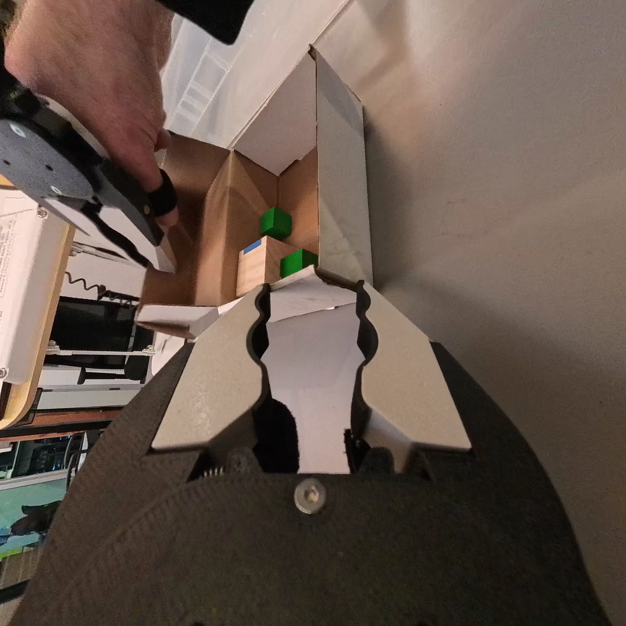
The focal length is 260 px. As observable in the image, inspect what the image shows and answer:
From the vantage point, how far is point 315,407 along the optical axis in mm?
184

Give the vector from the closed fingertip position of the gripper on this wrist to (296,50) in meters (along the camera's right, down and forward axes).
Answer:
(-0.017, -0.256, 0.119)

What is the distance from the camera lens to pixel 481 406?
70 millimetres

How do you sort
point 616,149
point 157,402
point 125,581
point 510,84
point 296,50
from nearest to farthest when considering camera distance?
point 125,581, point 157,402, point 616,149, point 510,84, point 296,50

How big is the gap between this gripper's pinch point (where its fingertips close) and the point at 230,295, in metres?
0.089

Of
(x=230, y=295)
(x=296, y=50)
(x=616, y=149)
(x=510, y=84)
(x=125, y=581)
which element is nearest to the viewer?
(x=125, y=581)

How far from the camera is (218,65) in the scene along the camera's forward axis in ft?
0.926

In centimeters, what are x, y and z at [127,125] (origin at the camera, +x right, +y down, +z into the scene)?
(-11.3, -11.4, 16.0)

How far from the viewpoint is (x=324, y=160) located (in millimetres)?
147

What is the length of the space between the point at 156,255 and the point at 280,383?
152 mm

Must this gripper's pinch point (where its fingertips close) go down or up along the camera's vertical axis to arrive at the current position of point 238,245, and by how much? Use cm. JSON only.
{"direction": "up", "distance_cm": 4.2}

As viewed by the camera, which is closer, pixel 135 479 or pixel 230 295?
pixel 135 479

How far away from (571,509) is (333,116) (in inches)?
8.44

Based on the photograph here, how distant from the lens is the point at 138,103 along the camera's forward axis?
0.159 metres

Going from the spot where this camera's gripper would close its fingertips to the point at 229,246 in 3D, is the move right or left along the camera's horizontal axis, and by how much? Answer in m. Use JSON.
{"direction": "left", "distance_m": 0.069}

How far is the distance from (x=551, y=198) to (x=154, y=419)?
16.2cm

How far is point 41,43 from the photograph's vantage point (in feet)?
0.435

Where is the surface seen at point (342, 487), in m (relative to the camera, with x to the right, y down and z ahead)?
(0.006, 0.033, 0.050)

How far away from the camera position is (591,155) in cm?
10.1

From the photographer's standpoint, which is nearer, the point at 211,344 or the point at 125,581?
the point at 125,581

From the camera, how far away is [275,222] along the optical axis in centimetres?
22.6

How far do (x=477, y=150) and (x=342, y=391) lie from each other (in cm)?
15.2

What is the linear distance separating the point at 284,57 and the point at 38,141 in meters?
0.258

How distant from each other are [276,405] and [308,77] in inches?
9.27

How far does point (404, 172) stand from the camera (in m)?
0.162

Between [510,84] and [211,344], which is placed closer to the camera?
[211,344]

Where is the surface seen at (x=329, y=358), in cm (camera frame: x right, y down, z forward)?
(1.1, 3.2, 18.2)
